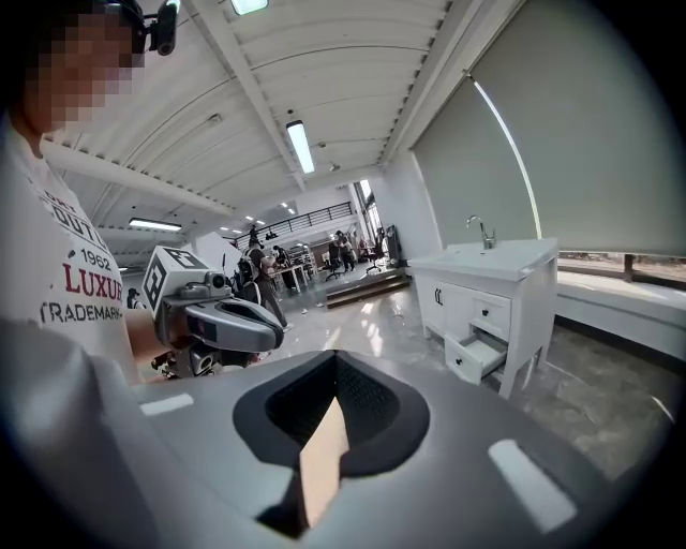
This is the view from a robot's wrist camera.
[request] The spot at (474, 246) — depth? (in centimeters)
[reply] ~121.2 centimeters.
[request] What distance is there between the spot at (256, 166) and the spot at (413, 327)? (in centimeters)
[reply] ~370.1 centimeters.
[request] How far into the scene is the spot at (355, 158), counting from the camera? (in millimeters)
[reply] ~3273 millimeters.
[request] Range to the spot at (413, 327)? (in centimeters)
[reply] ~182.7 centimeters.
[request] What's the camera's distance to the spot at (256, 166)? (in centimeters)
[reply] ~253.1 centimeters.
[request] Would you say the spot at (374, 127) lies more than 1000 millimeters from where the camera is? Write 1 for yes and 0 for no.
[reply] 1
